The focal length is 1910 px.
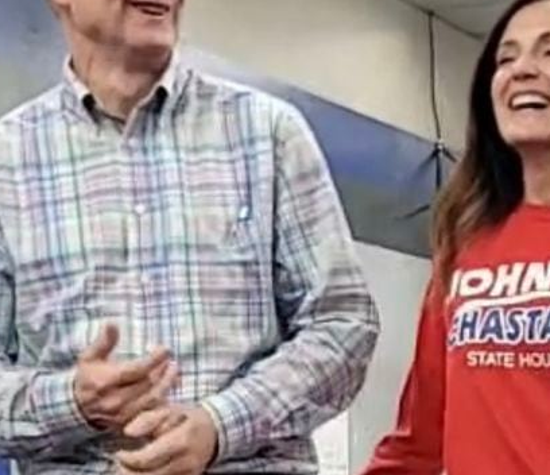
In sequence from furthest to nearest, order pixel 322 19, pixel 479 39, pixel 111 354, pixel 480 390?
pixel 479 39 > pixel 322 19 > pixel 480 390 > pixel 111 354

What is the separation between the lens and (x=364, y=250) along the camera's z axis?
7.76 m

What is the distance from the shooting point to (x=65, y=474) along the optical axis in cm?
190

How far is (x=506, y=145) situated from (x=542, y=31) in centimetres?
16

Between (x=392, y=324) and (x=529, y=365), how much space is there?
19.6 ft

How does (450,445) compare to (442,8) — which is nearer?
(450,445)

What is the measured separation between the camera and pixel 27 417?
185 centimetres

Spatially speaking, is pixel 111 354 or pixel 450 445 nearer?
pixel 111 354

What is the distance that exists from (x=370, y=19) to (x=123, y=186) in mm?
6160

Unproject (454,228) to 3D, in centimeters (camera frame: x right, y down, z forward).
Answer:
(22, -1, 233)

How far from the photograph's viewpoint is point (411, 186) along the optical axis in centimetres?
837

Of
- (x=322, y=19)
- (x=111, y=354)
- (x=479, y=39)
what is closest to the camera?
(x=111, y=354)

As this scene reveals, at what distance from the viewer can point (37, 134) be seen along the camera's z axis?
2.01 m

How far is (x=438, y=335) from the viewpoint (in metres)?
2.32

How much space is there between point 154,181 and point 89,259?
0.11 meters

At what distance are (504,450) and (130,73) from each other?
1.99 feet

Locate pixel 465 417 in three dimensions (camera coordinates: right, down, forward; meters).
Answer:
(0.22, 0.21, 2.21)

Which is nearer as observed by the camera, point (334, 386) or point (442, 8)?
point (334, 386)

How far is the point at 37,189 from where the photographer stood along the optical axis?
1970 mm

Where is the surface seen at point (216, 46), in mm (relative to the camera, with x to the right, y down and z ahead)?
(-205, -666, 6673)

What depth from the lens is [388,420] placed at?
800 cm

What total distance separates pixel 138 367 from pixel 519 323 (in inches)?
22.1

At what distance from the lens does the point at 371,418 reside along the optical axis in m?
7.77
